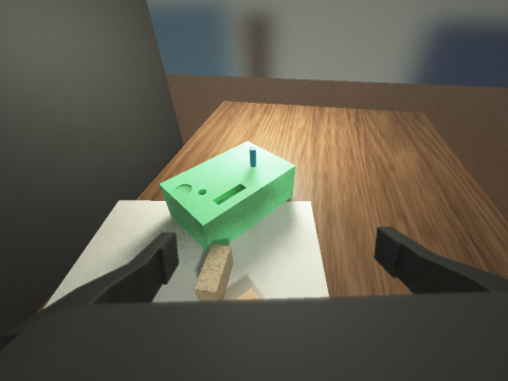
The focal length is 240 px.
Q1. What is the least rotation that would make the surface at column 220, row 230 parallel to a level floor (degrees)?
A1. 90°

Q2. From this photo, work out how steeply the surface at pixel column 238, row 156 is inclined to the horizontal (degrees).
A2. 0°

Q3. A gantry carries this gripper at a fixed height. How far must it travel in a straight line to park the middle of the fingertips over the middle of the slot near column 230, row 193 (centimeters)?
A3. 22 centimeters

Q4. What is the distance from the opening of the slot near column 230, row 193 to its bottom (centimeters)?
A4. 1 centimeter

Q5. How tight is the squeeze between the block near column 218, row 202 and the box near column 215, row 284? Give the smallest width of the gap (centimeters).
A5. 1 centimeter

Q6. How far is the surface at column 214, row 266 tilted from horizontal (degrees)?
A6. 0°

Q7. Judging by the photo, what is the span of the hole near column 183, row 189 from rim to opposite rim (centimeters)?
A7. 3 centimeters

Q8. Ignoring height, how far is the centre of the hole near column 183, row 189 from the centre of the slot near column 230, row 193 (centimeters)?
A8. 8 centimeters

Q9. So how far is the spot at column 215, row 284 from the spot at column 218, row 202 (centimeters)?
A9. 13 centimeters

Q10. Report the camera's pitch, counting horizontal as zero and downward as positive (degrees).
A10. 41°

